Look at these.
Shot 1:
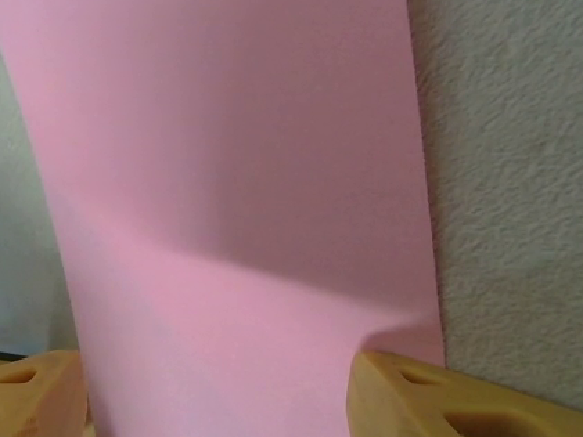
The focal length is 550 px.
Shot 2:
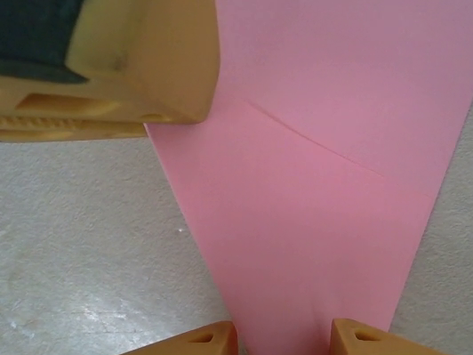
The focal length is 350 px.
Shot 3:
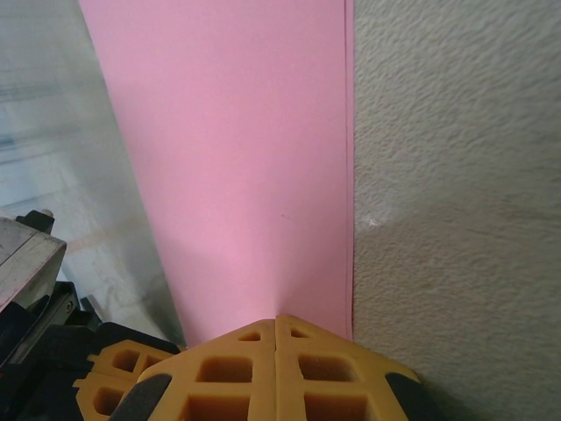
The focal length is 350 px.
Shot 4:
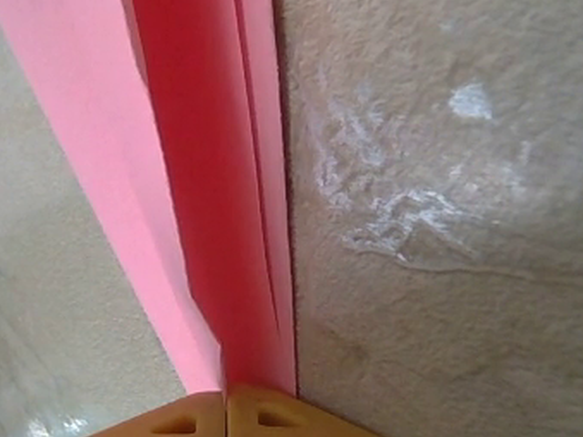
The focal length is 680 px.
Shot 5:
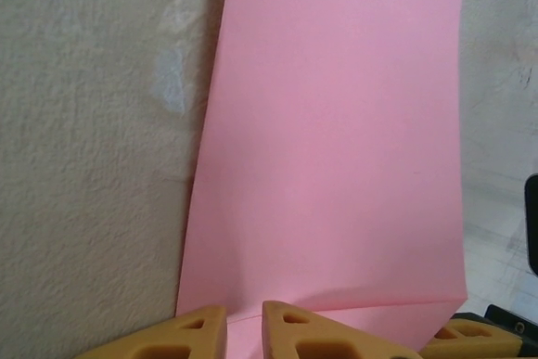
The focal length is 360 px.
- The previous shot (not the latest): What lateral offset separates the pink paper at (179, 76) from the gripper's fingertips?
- left: 0.6cm
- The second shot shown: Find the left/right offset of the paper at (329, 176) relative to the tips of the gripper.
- right: 1.3cm
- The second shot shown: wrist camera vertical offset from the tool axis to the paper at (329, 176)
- up: 3.3cm
